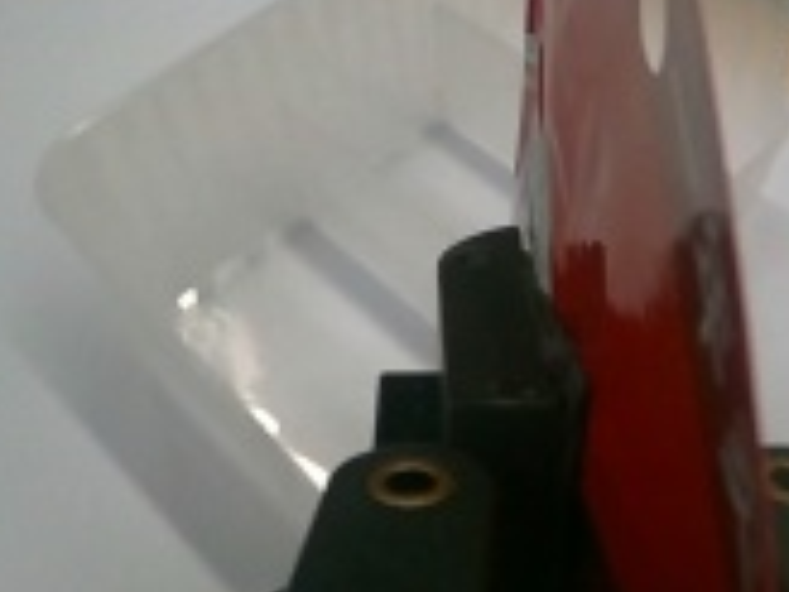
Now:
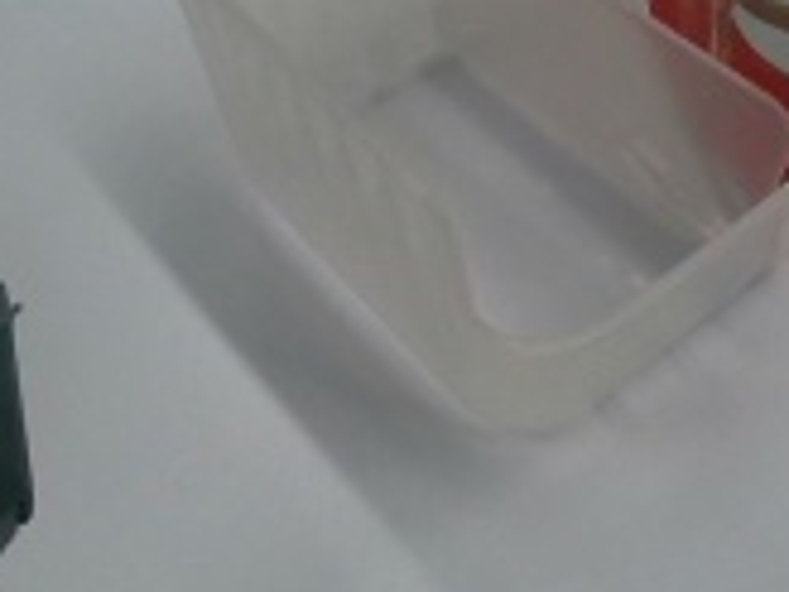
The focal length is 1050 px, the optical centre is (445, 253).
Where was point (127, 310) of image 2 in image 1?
[58, 471]
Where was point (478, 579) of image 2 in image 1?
out of view
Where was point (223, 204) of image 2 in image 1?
[130, 371]
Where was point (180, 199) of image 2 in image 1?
[94, 369]
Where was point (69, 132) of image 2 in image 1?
out of view
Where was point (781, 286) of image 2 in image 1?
hidden
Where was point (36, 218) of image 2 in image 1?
out of view
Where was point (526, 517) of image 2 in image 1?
out of view
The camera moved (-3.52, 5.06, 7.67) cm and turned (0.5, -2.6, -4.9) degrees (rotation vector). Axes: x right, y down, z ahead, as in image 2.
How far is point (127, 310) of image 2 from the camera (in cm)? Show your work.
In image 1: (58, 471)
Lens distortion: small
With the camera's turn undone = (58, 471) rotated by (-0.5, 2.6, 4.9) degrees = (93, 446)
Disparity in y = 446 − 310 = 136 px
Pixels from centre = 446 − 253 = 193 px
Depth = (focal length × move down − pixels from centre × move ahead) / disparity = (1050 × 5.06 − 193 × 7.67) / 136 = (5313 − 1480.31) / 136 = 3832.69 / 136 = 28.2 cm
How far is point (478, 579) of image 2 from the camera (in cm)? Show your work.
In image 1: out of view, so can't triangulate
Estimated depth ≈ 23.3 cm
